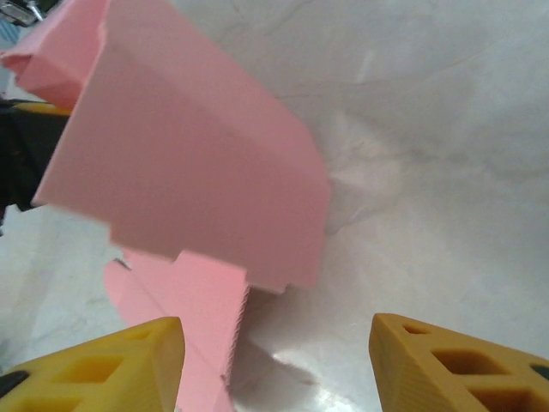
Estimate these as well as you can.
- Which is further off, the spot at pixel (346,112) or the raised pink panel seen at (189,162)?
- The spot at pixel (346,112).
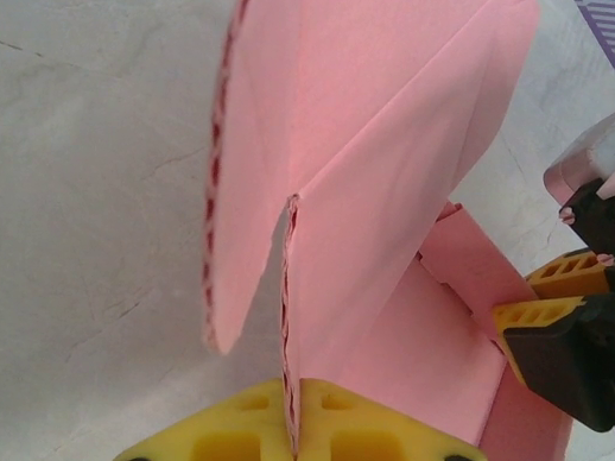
- Which is further off, the spot at pixel (75,349) or the spot at pixel (557,429)?
- The spot at pixel (557,429).
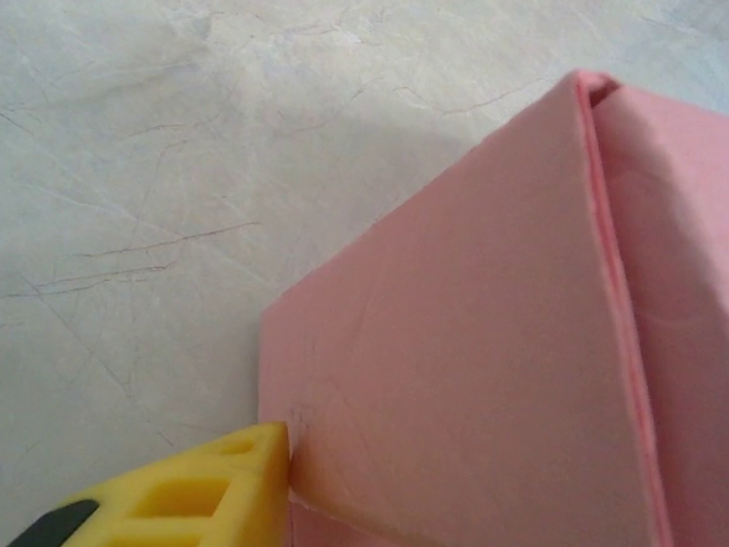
- Which is further off, the spot at pixel (625,517) or the raised pink wall seen at (461,363)?
- The raised pink wall seen at (461,363).
